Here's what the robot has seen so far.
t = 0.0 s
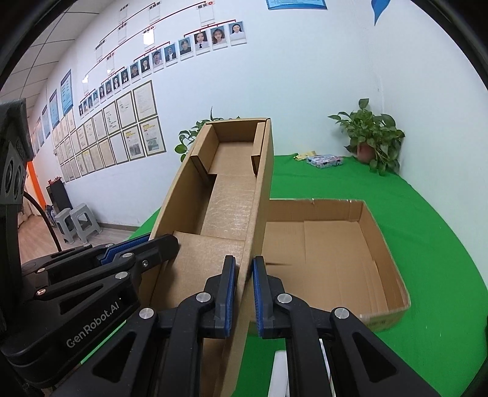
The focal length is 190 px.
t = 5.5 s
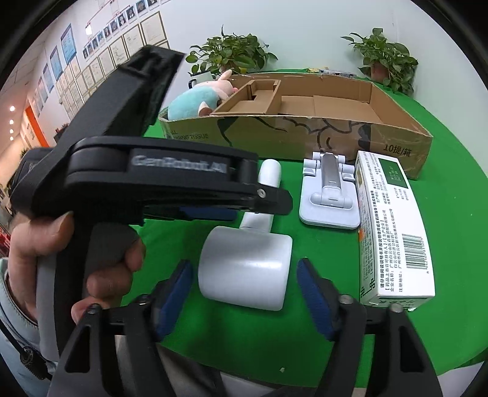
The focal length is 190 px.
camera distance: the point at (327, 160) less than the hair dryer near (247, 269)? No.
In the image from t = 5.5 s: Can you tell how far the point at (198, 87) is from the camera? 28.1 cm.
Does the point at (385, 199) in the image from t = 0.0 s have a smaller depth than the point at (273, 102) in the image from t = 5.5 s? No.
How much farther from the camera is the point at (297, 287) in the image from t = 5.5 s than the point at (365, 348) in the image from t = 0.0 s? 10.1 cm.
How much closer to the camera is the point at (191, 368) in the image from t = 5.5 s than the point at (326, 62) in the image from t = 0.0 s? 73.6 cm.
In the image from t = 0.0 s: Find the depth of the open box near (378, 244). 36.5 cm.
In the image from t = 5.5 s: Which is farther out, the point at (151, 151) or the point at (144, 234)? The point at (144, 234).
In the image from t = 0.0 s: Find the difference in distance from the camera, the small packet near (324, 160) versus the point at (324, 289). 62.3 cm.
